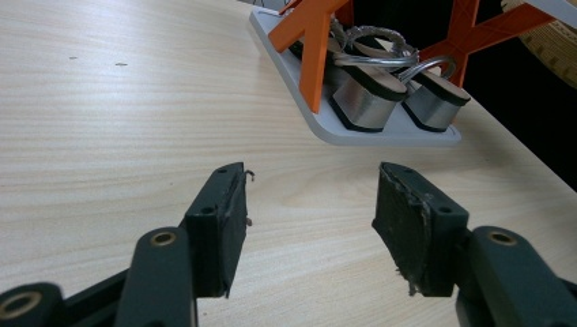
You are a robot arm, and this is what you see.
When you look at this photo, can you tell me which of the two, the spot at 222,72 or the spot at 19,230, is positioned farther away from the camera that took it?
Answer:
Out of the spot at 222,72 and the spot at 19,230, the one further from the camera is the spot at 222,72.
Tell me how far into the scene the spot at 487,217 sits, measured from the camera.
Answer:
The picture puts the spot at 487,217 at a depth of 31.9 cm.
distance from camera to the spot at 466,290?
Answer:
The spot at 466,290 has a depth from the camera of 6.7 cm.
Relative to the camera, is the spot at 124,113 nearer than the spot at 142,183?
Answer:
No
